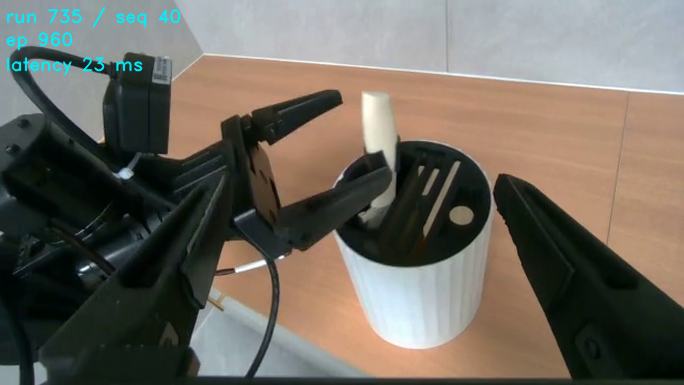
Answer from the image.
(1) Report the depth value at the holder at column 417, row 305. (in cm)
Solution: Around 34.0 cm.
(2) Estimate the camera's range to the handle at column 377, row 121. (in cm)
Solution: Around 28.8 cm.
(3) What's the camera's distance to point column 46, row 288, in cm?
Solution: Around 24.7 cm.
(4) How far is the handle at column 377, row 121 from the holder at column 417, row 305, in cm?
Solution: Around 18.2 cm.
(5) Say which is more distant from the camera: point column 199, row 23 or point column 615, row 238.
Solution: Point column 199, row 23.
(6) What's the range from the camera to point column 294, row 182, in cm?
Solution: Around 67.4 cm.
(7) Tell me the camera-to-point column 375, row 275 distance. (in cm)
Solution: Around 32.0 cm.
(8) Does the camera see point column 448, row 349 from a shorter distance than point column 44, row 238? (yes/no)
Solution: No.
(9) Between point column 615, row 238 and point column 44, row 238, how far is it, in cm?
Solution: Around 61.6 cm.
